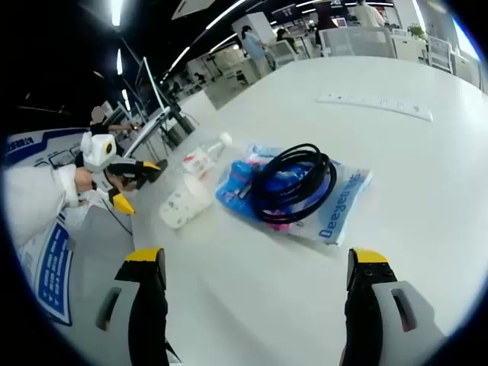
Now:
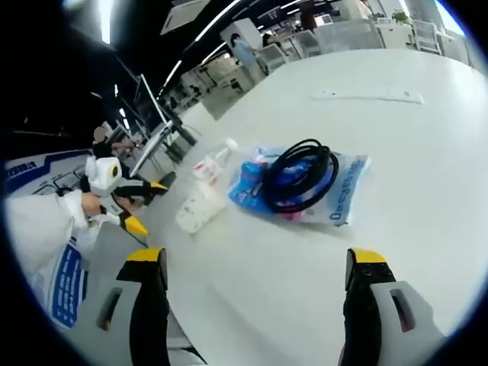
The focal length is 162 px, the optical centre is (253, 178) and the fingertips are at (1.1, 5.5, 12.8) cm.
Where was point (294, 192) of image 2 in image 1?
[285, 201]
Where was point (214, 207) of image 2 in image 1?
[200, 204]
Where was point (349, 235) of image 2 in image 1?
[339, 255]
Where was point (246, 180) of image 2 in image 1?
[236, 180]
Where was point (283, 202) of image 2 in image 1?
[272, 210]
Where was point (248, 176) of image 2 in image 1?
[239, 176]
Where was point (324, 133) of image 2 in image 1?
[325, 138]
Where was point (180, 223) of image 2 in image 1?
[163, 217]
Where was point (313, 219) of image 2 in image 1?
[301, 232]
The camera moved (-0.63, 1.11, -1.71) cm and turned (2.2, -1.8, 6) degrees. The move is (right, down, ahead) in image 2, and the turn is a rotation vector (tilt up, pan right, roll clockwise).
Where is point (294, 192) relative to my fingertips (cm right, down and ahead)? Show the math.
In image 1: (285, 201)
Lens distortion: small
Without the rotation = (285, 201) rotated by (-2.2, 1.8, -6) degrees = (293, 204)
Shift in y = 204 - 192 = 12 px
Pixels from centre = 204 - 178 = 26 px
Depth = (focal length * move down - pixels from centre * move ahead) / shift = (162 * 1.11 - 26 * (-1.71)) / 12 = (179.82 - (-44.46)) / 12 = 224.28 / 12 = 18.7 cm
Right of the camera: about 4.9 cm
Down from the camera: about 1.7 cm
From the fingertips = (right, down, depth) - fingertips = (4.9, 1.7, 18.7) - (1.1, 5.5, 12.8) = (3.8, -3.8, 5.9) cm
Between the fingers? no
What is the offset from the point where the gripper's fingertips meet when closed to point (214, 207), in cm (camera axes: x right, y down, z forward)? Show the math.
In image 1: (200, 204)
Lens distortion: small
Without the rotation = (200, 204) rotated by (-2.2, 1.8, -6) degrees = (209, 215)
Shift in y = 215 - 207 = 8 px, too small to triangulate
Estimated depth: about 26.6 cm
Right of the camera: about -6.5 cm
Down from the camera: about 5.0 cm
From the fingertips = (right, down, depth) - fingertips = (-6.5, 5.0, 26.6) - (1.1, 5.5, 12.8) = (-7.6, -0.5, 13.8) cm
Between the fingers? no
